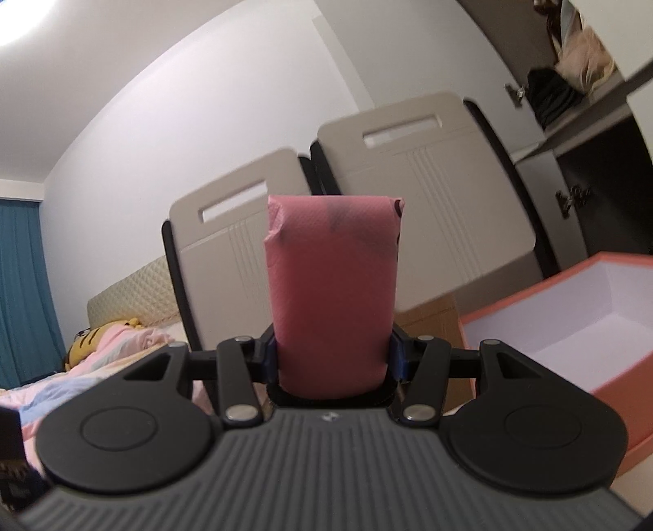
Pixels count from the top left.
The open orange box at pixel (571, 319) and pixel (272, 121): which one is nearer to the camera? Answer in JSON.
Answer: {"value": "open orange box at pixel (571, 319)"}
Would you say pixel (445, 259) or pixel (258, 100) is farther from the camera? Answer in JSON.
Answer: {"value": "pixel (258, 100)"}
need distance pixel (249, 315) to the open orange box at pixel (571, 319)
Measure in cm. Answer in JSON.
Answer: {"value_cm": 57.4}
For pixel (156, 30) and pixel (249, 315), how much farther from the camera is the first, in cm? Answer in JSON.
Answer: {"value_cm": 99.0}
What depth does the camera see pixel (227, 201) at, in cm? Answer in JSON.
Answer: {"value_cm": 56.7}
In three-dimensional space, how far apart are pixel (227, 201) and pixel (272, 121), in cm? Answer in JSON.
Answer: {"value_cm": 111.0}
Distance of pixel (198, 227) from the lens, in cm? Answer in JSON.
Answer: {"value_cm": 55.9}
